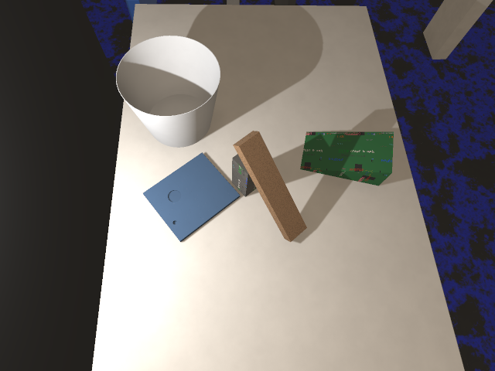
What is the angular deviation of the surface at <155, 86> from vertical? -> 10 degrees
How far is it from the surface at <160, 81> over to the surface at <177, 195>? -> 0.290m
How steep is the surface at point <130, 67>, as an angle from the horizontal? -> 81 degrees
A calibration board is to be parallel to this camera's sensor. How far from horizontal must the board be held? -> 24 degrees
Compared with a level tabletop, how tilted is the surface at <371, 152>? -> 21 degrees
